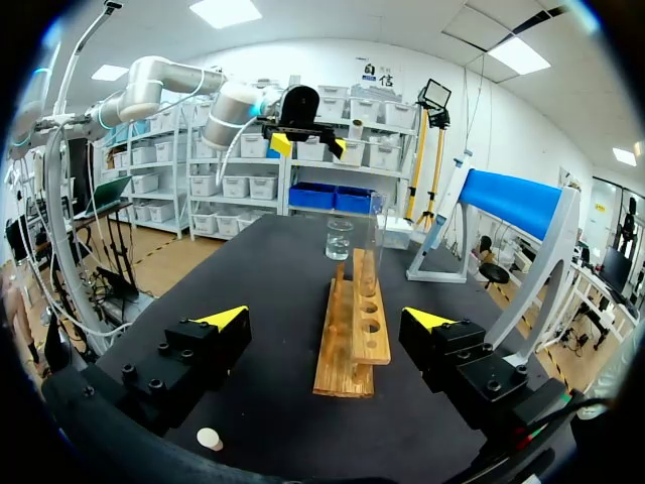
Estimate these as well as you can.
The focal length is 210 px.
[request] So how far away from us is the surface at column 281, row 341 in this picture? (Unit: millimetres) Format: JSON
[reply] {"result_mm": 268}
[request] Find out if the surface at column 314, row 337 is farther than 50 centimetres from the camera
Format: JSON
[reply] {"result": false}
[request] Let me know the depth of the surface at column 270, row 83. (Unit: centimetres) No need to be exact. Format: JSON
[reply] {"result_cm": 164}
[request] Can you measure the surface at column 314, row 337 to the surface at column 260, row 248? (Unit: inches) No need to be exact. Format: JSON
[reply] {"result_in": 13}
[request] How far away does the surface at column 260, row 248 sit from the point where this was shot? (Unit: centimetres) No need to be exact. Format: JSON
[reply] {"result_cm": 55}
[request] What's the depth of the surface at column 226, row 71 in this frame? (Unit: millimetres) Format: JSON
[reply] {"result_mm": 1949}
